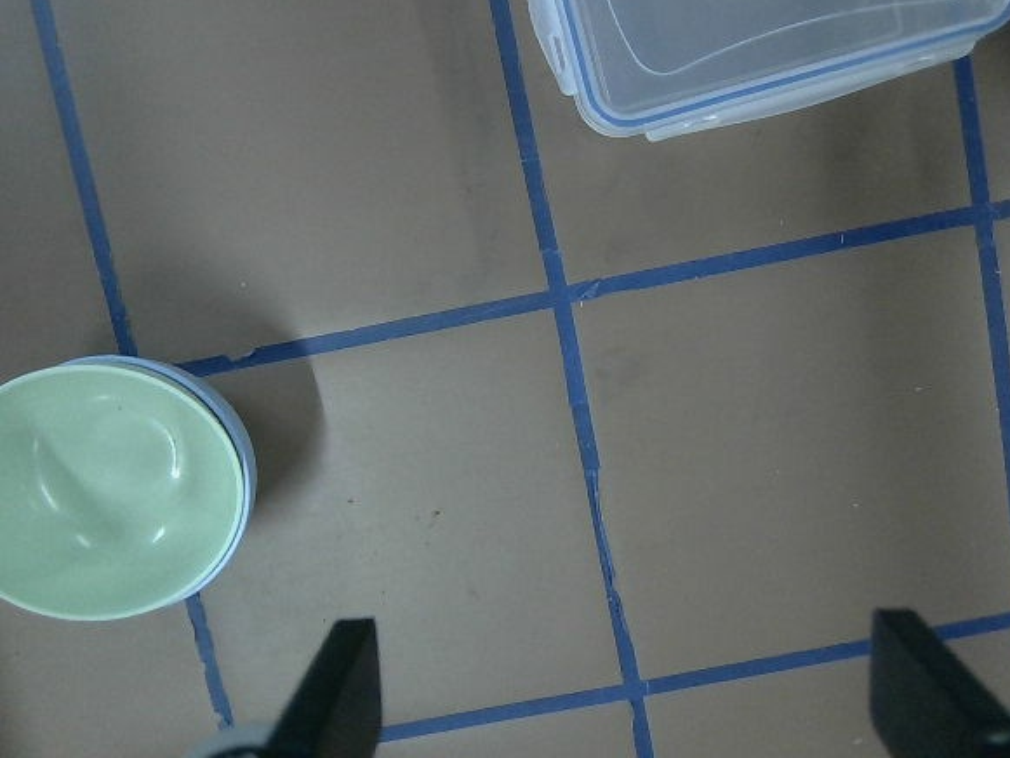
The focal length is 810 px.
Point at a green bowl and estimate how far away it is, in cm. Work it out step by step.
Position in the image: (122, 472)
Edges: (123, 369), (123, 616)
Apparent size = 616 − 369 = 247 px
Physical size ≈ 12.7 cm
Depth = focal length × physical size ÷ apparent size = 810 × 12.7 ÷ 247 = 41.6 cm
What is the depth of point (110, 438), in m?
0.44
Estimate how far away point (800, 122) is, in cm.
44.1
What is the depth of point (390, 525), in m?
0.47
